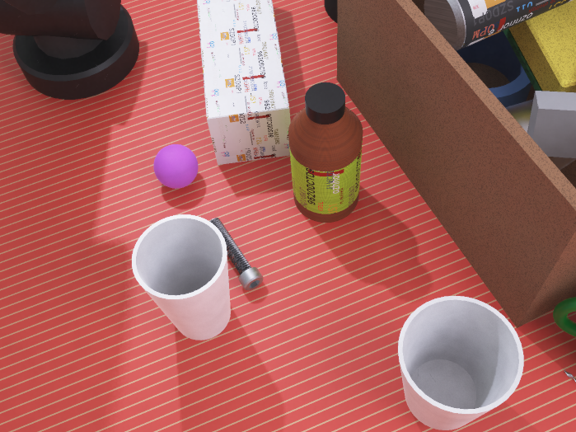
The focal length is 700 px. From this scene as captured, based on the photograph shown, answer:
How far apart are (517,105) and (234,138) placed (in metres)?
0.243

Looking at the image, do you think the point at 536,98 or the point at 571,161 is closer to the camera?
the point at 536,98

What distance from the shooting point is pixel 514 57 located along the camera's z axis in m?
0.661

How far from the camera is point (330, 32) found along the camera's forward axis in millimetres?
736

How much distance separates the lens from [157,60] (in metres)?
0.729

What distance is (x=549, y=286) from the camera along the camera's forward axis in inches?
19.70

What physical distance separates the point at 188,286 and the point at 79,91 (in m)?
0.248

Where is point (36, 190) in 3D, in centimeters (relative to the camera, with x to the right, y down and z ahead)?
(-23.4, -2.3, 65.2)

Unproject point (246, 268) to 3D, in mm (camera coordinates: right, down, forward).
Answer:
(-34, 44, 582)

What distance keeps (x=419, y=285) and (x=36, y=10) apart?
40.7cm

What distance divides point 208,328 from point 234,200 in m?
0.137

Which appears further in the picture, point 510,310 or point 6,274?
point 6,274

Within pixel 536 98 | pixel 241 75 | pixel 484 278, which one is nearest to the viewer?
pixel 536 98

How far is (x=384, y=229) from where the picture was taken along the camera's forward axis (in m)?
0.610

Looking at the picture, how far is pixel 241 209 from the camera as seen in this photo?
62.9cm

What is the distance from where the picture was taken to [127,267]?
60.5 cm

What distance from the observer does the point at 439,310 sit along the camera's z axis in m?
0.486
